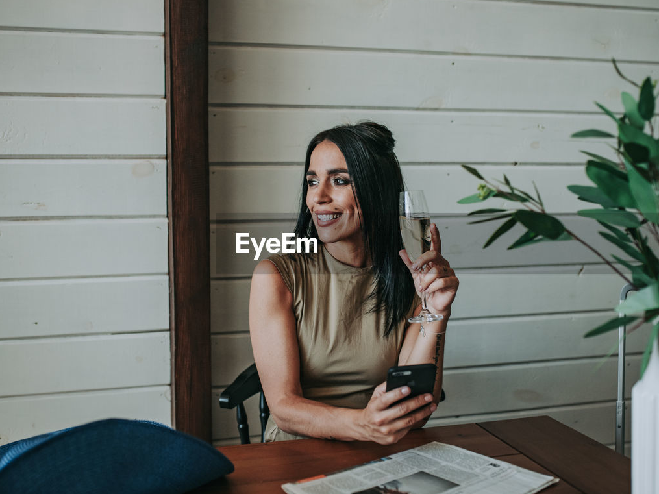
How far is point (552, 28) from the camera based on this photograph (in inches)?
82.8

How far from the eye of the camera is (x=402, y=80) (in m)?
1.98

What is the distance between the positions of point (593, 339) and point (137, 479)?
1813mm

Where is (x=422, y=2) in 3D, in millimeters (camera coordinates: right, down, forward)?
(300, -784, 1977)

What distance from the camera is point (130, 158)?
1802 millimetres

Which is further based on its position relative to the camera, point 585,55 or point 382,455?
point 585,55

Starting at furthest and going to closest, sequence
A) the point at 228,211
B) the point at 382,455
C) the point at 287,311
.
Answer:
the point at 228,211 > the point at 287,311 > the point at 382,455

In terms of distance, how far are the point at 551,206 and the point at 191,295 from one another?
4.16ft

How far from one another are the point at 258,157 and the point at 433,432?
999 mm

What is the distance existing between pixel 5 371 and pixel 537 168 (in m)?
1.79

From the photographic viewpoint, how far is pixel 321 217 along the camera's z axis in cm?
166

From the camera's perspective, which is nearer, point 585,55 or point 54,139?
point 54,139

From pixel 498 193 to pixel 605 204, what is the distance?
0.54ft

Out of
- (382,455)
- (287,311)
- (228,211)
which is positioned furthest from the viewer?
(228,211)

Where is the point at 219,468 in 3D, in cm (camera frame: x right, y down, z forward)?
(-18, 36, 102)

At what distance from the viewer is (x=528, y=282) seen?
7.08 feet

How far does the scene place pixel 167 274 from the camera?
1.85 meters

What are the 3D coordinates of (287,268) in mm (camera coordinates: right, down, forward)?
(-111, 56, 1639)

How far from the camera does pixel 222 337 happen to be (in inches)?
75.4

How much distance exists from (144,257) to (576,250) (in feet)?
4.85

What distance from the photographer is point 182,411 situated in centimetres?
182

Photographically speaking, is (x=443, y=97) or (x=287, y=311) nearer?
(x=287, y=311)

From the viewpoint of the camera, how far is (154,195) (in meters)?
1.82
